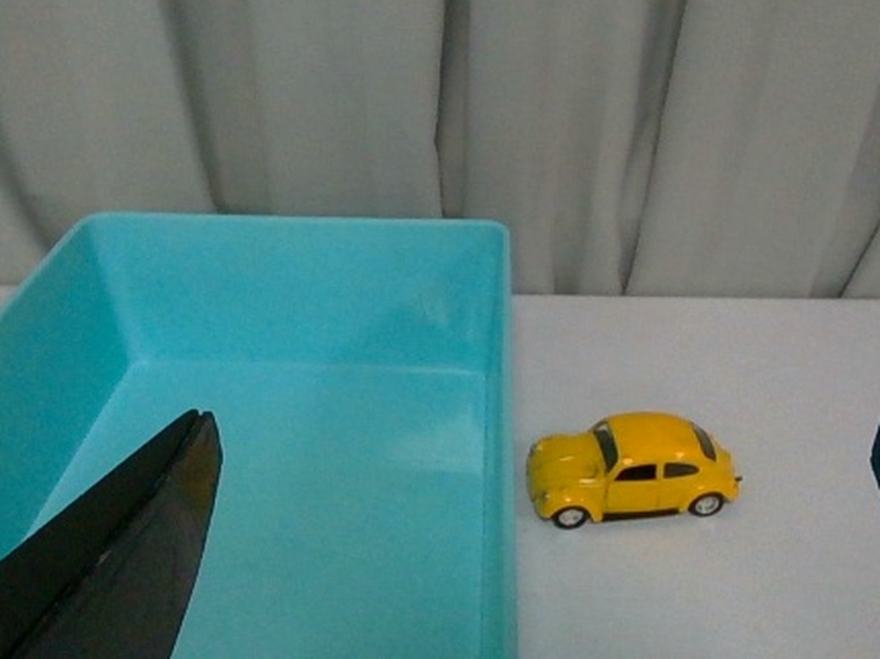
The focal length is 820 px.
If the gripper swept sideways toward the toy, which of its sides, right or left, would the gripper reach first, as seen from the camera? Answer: Left.
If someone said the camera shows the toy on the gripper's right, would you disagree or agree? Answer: Agree.
